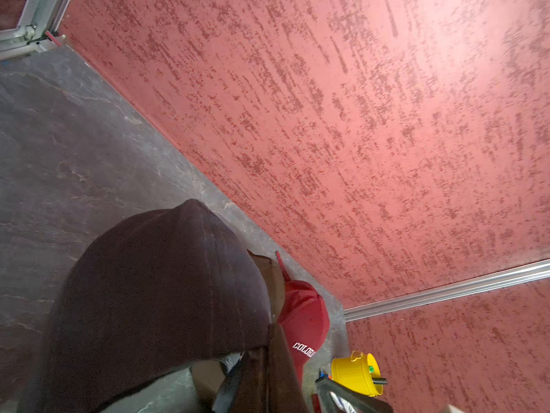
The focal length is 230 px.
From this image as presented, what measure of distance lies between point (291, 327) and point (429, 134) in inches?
18.77

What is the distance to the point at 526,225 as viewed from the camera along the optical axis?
0.64m

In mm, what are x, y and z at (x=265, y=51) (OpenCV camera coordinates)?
(-17, -261, 416)

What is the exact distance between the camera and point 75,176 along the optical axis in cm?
33.5

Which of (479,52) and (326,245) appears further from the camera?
(326,245)

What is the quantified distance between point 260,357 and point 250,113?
0.48m

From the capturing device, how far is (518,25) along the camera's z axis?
1.208 feet

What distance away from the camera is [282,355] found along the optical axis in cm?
7.6

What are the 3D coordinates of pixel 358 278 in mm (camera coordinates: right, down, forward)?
(297, 241, 845)

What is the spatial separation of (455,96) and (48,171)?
67.5cm

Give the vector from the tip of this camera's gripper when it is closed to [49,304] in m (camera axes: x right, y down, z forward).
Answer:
(-0.259, 0.057, 0.165)

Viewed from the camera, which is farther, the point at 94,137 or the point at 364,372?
the point at 364,372

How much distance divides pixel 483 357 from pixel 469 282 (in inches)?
8.26

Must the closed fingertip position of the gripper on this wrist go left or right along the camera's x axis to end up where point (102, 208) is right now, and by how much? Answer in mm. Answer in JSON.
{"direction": "left", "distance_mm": 264}

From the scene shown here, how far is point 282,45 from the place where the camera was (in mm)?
408

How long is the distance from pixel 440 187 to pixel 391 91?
0.27 metres

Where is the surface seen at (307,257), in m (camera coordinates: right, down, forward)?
(0.108, 0.161, 0.787)

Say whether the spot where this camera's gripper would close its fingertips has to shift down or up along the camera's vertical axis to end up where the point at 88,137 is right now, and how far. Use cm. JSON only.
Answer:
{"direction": "up", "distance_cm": 15.6}

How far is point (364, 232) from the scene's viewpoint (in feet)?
2.26

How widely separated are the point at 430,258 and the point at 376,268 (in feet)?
0.53

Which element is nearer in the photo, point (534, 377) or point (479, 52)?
point (479, 52)

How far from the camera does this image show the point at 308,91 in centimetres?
45.3

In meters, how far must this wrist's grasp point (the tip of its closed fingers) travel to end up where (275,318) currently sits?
0.35

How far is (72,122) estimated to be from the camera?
36.1 cm

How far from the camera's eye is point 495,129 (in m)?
0.47

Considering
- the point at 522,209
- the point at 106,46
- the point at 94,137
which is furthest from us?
the point at 522,209

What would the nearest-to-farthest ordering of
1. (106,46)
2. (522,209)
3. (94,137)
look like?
(94,137) < (106,46) < (522,209)
